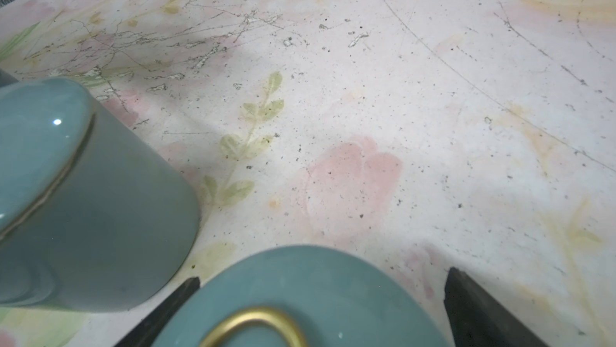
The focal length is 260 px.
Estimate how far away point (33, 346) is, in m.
0.14
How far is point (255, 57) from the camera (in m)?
0.25
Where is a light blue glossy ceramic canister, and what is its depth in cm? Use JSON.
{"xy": [77, 212], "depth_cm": 9.3}
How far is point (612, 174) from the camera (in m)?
0.14
